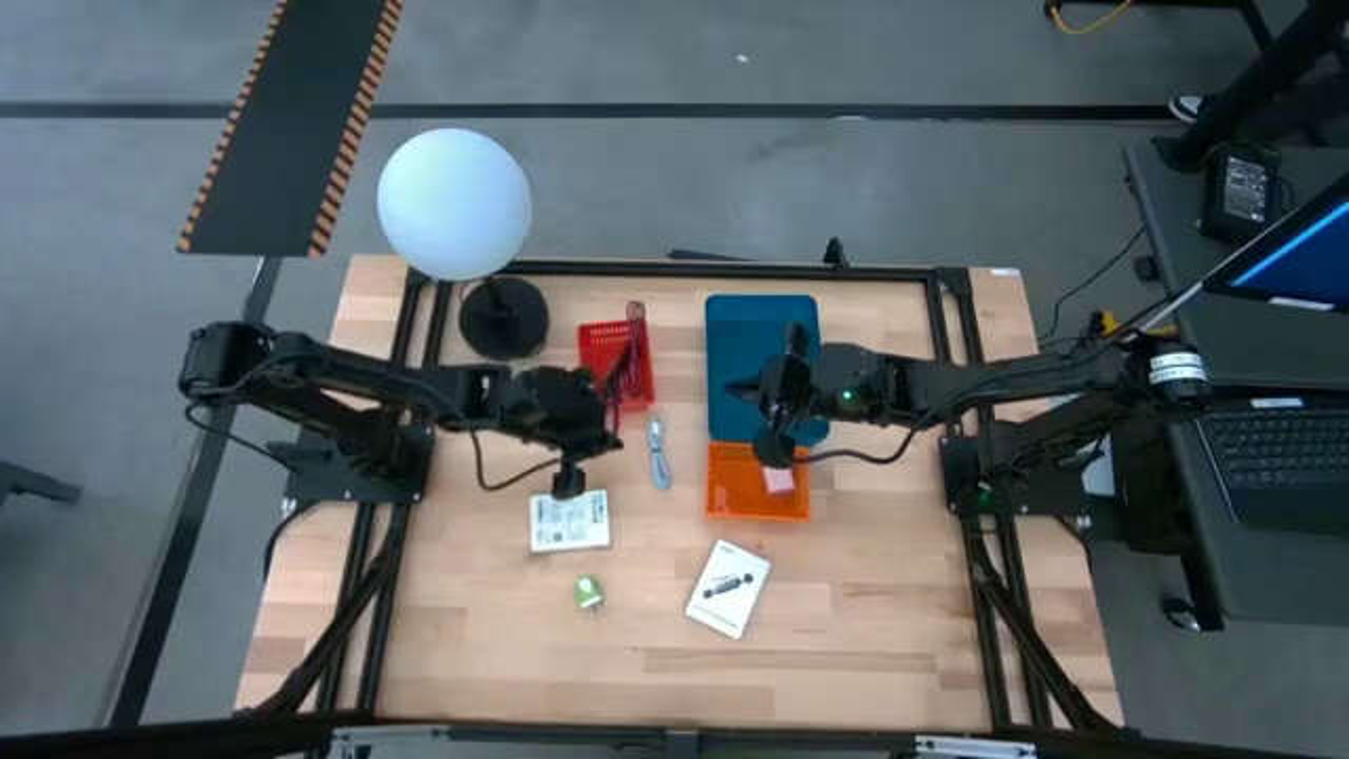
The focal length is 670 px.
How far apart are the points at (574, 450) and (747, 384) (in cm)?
24.5
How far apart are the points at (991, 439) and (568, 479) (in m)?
0.58
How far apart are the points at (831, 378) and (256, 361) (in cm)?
63.3
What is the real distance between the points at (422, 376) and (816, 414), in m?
0.47
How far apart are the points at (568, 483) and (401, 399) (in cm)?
22.7
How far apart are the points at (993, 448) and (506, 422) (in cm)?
64.8
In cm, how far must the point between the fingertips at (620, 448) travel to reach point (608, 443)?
3.3
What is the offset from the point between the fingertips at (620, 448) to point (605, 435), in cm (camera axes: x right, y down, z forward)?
-1.8, -2.0, -2.7
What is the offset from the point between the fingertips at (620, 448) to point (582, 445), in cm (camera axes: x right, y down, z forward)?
-4.5, -1.0, -7.2
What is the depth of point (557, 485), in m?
0.88
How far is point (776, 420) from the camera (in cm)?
84.5
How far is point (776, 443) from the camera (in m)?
0.83
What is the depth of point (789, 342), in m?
0.86
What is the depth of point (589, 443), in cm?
90.5
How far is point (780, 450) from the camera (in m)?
0.83
